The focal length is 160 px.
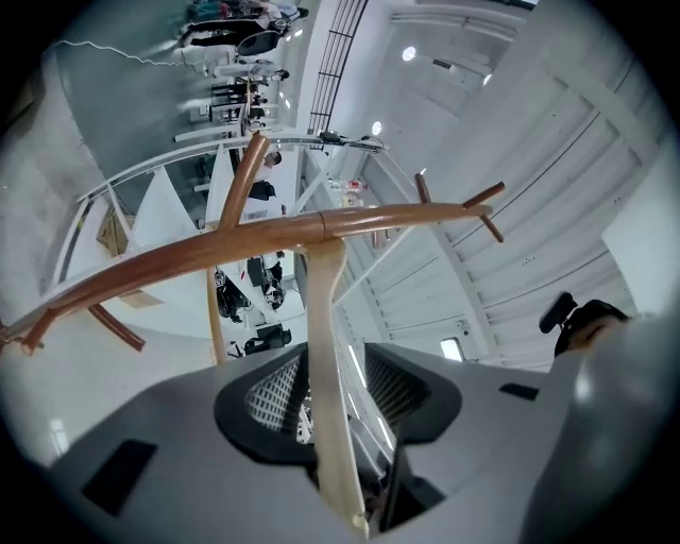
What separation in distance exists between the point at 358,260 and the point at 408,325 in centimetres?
175.8

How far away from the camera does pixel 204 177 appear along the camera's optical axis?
1934mm

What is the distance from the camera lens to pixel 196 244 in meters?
0.11

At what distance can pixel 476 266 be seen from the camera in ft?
4.27

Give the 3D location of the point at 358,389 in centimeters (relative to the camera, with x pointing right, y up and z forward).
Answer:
(47.5, -304.0, 351.8)

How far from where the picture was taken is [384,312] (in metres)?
3.04

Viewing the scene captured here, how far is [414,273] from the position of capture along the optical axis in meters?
2.12

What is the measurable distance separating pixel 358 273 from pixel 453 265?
95.5cm

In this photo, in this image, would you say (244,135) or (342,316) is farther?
(342,316)

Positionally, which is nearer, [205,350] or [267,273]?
[267,273]

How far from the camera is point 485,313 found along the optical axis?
1.24 m

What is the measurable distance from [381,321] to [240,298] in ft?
8.55

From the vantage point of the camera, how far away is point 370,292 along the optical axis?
330.1 centimetres

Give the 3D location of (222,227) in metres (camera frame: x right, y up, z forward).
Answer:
(-0.102, 0.037, 0.119)

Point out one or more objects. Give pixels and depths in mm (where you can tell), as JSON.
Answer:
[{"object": "coat rack", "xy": [203, 254], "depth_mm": 110}, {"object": "clothes hanger", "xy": [325, 319]}]

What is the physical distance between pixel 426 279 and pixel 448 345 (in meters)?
0.88

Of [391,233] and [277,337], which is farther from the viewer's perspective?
[277,337]

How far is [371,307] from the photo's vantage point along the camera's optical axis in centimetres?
318.2
